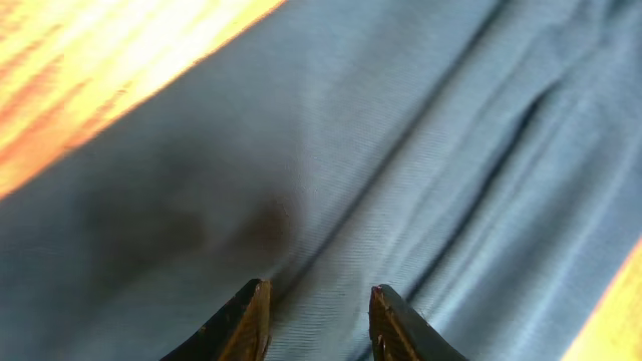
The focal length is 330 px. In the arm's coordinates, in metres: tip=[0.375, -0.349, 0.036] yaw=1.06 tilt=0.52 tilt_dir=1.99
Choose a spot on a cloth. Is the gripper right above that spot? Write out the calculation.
Cloth: at (393, 145)
Where the gripper would land: (294, 266)
Offset right in the image ~ 0.043 m
Offset up in the image ~ 0.047 m
Image right, in the arm's axes = (cos(yaw), sin(yaw)) = (cos(1.06), sin(1.06)) = (0.489, 0.872)
Image up, in the arm's axes = (-sin(yaw), cos(yaw)) = (-0.872, 0.489)
Move = offset right * image right + offset up * image up = 0.043 * (0.489, 0.872) + 0.047 * (-0.872, 0.489) = (-0.020, 0.060) m
Goal = tip + move = (0.375, -0.349) + (-0.020, 0.060) = (0.355, -0.289) m
Length of the move = sqrt((-0.020)**2 + 0.060**2) = 0.063 m
Lined up (within 0.02 m)? 0.063 >= 0.02, so no
